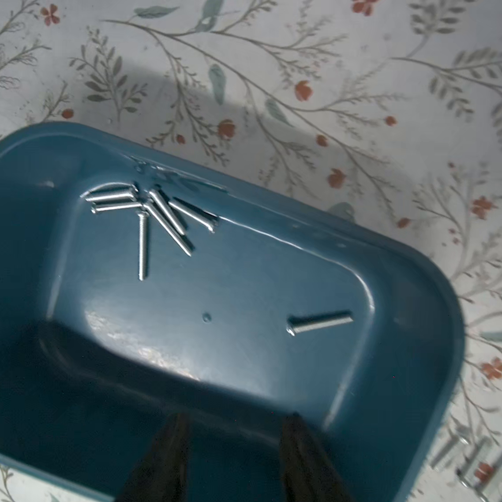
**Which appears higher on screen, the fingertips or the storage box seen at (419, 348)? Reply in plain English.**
The storage box seen at (419, 348) is higher in the 2D image.

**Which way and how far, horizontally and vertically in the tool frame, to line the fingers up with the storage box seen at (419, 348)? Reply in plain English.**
The sideways and vertical offset from the gripper's axis to the storage box seen at (419, 348) is 10.2 centimetres to the right and 3.0 centimetres down.

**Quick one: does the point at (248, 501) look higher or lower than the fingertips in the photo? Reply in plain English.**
In the photo, the point at (248, 501) appears lower than the fingertips.

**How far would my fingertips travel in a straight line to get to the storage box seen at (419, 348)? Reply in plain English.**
The straight-line distance between the gripper tips and the storage box seen at (419, 348) is 12.6 centimetres.

